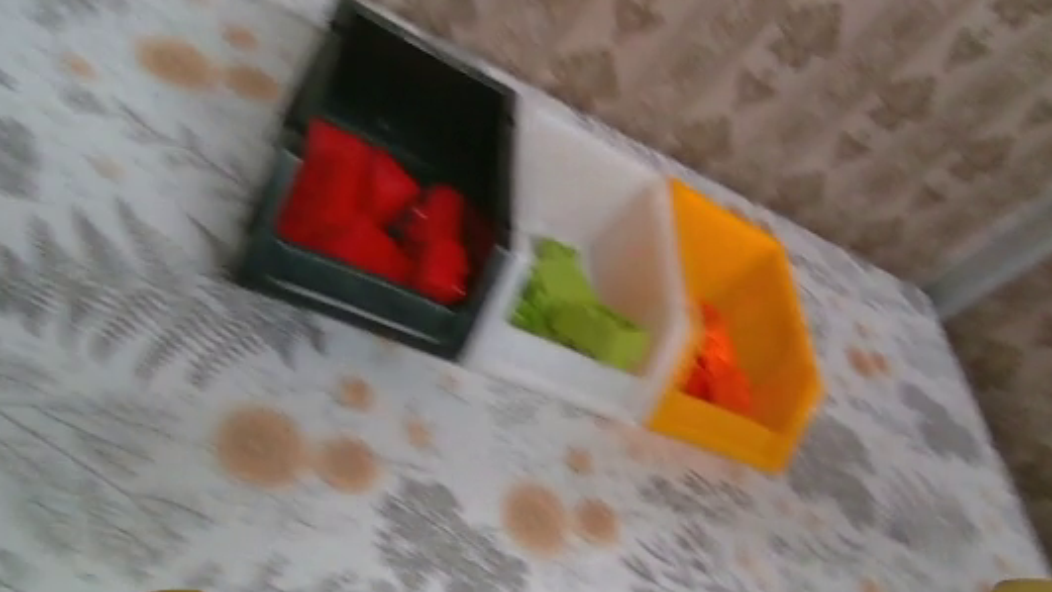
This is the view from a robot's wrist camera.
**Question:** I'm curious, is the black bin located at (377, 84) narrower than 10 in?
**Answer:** yes

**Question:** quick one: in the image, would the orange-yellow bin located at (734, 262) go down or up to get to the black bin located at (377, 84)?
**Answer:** up

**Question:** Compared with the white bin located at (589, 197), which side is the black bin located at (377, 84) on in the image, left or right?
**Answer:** left

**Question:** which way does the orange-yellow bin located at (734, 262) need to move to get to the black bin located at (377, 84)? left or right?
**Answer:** left

